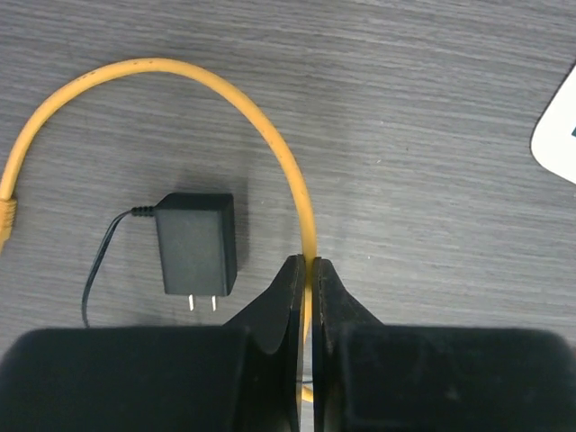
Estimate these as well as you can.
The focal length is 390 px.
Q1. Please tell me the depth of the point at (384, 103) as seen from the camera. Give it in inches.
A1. approximately 7.4 in

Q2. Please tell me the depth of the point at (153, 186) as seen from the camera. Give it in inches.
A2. approximately 8.3 in

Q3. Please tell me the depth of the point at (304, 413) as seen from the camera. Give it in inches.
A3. approximately 4.6 in

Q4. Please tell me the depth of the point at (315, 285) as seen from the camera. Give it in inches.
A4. approximately 4.4 in

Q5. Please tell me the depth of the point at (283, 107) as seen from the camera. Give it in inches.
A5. approximately 7.6 in

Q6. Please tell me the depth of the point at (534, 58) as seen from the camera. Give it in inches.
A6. approximately 6.9 in

